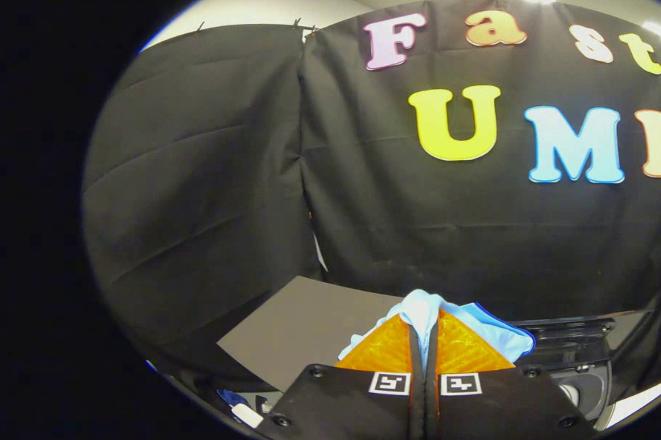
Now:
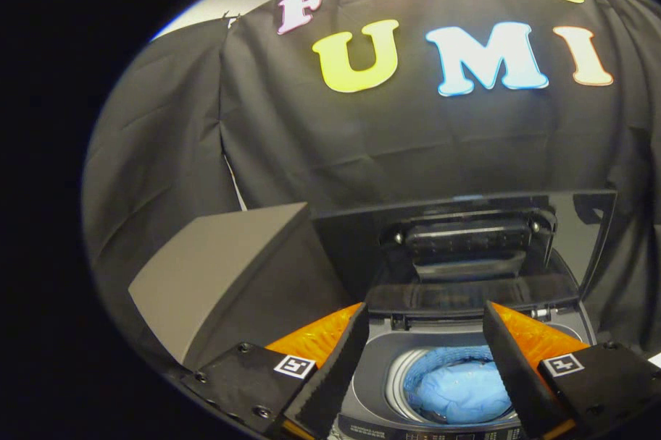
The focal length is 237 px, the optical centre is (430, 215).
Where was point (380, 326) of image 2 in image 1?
hidden
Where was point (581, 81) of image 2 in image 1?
[649, 173]
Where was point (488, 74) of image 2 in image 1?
[575, 166]
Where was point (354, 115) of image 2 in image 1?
[447, 184]
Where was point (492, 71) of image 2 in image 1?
[579, 162]
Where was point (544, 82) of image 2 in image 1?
[620, 178]
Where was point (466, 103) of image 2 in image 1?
[551, 191]
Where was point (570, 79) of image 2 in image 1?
[640, 170]
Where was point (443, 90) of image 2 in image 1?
[533, 175]
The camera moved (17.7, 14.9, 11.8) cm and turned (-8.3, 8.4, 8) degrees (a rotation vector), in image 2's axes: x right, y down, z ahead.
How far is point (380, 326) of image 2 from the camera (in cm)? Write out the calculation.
Same point in image 1: hidden, so can't triangulate
Estimated depth: about 32.9 cm
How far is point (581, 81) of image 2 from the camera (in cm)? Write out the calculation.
Same point in image 1: (649, 173)
Lens distortion: too large to triangulate
Estimated depth: about 54.8 cm
